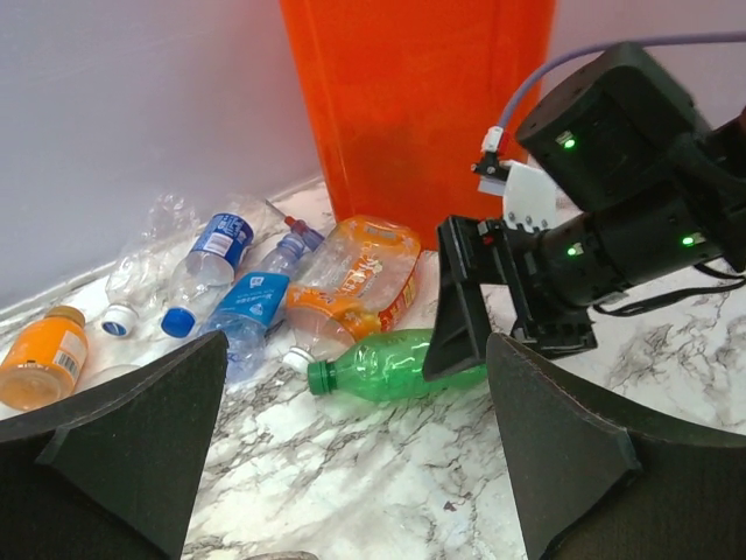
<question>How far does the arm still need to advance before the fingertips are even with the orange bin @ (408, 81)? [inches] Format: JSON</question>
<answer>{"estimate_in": 13.5}</answer>
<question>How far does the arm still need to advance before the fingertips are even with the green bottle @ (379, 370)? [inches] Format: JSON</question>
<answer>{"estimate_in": 4.5}</answer>
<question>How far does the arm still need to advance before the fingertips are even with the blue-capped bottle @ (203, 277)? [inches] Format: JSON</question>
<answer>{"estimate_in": 10.5}</answer>
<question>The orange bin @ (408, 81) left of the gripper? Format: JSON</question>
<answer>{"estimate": false}</answer>
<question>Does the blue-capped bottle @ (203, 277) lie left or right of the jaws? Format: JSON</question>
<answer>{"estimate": "left"}</answer>
